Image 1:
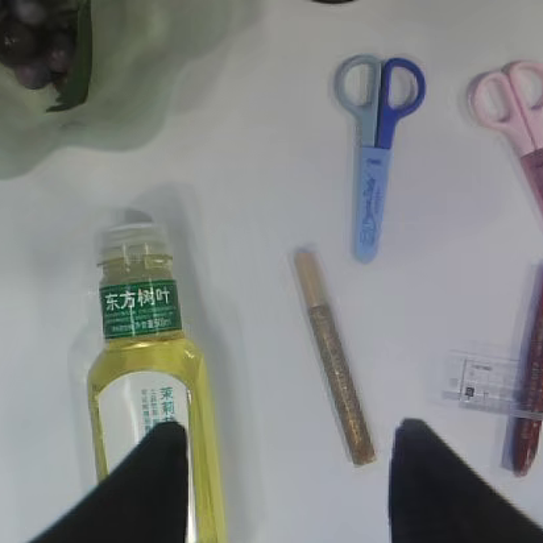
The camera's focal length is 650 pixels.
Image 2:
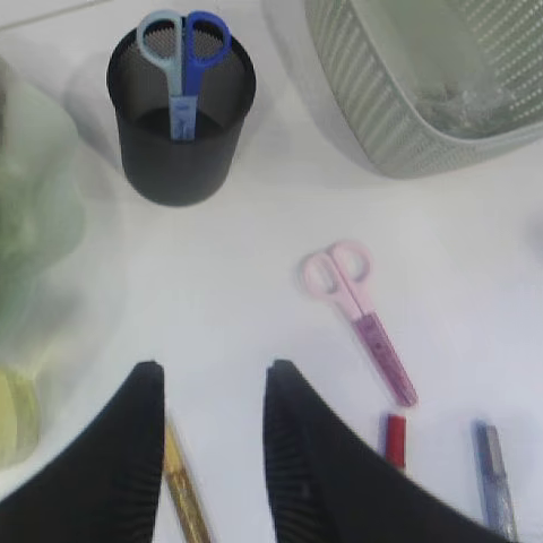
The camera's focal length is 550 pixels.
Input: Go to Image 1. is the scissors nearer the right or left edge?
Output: right
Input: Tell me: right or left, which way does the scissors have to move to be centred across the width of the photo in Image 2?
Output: right
